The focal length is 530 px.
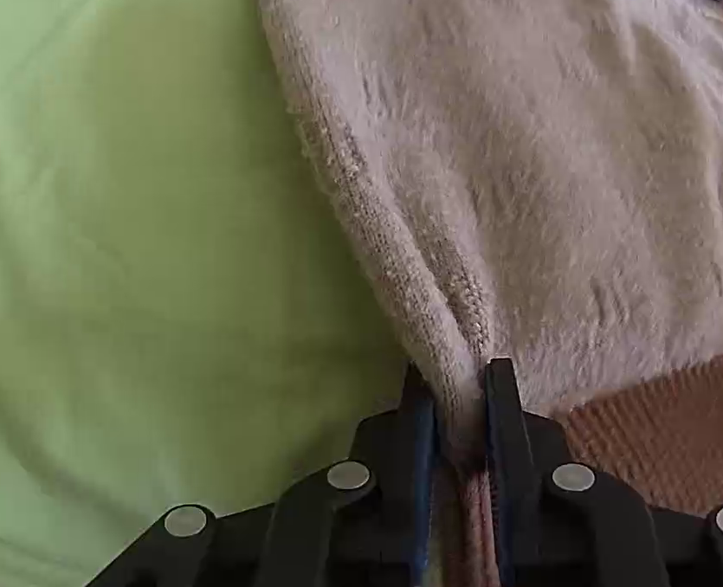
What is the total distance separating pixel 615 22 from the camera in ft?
0.739

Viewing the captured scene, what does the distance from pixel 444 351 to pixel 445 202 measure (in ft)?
0.185

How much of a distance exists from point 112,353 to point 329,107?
8.7 centimetres

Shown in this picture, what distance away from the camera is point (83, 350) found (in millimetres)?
123

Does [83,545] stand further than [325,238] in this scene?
No

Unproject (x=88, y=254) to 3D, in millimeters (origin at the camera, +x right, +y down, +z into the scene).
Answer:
(-73, -8, 129)

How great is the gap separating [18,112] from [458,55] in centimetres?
15.6

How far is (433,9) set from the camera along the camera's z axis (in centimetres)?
19.2

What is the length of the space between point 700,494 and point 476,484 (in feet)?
0.262

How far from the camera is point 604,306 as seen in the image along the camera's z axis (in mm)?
153

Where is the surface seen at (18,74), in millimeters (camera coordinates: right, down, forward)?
(-115, -64, 136)

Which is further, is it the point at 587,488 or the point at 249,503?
the point at 249,503

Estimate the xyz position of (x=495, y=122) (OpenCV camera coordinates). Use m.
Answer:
(0.046, -0.059, 0.174)

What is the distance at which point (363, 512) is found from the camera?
0.077m

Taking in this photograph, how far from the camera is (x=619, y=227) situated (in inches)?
6.72

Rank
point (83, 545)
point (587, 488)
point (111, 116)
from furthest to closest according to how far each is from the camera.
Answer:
point (111, 116), point (83, 545), point (587, 488)

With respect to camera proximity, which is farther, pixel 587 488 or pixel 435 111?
pixel 435 111

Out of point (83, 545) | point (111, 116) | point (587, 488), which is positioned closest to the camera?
point (587, 488)

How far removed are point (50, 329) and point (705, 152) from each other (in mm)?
256

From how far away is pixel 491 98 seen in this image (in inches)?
7.05

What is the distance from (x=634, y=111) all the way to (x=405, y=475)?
19.5 cm

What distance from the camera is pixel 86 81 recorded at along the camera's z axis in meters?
0.143

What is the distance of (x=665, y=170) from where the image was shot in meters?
0.189
